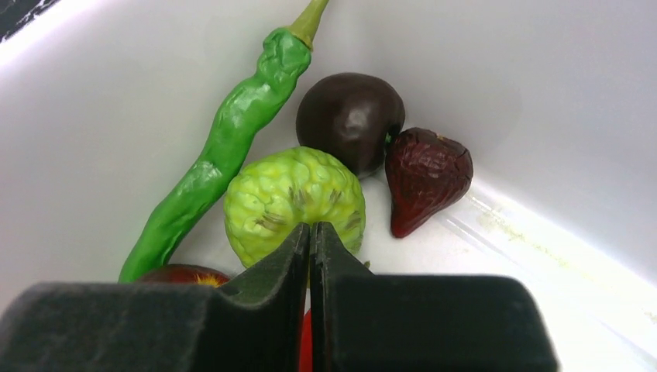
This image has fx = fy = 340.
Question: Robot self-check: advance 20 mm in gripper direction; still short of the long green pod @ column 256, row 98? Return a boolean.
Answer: true

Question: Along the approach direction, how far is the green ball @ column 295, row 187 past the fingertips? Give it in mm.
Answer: 11 mm

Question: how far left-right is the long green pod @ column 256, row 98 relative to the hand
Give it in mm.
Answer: 24 mm to the left

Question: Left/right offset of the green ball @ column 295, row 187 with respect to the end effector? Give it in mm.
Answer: 6 mm to the left

